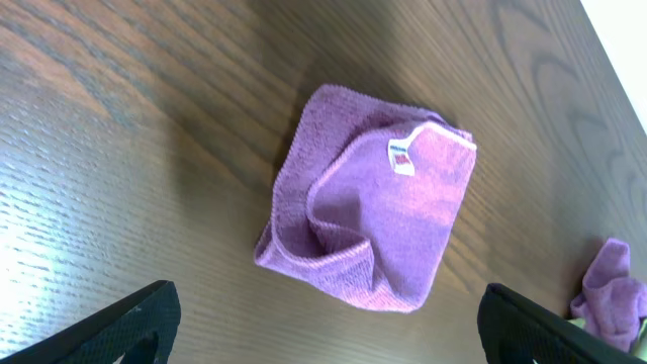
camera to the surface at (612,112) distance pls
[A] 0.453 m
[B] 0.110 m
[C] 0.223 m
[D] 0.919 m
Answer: [A] 0.453 m
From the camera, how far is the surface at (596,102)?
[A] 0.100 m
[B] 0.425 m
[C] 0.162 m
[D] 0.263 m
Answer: [B] 0.425 m
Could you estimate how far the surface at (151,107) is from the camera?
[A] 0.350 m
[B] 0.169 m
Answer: [B] 0.169 m
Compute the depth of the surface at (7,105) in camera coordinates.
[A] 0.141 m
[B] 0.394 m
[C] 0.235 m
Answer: [A] 0.141 m
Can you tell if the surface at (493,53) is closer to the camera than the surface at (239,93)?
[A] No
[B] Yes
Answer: [A] No
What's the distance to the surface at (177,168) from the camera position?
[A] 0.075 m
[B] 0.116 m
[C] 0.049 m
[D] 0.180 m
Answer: [D] 0.180 m
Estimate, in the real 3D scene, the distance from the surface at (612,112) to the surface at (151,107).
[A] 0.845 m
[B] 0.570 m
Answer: [B] 0.570 m
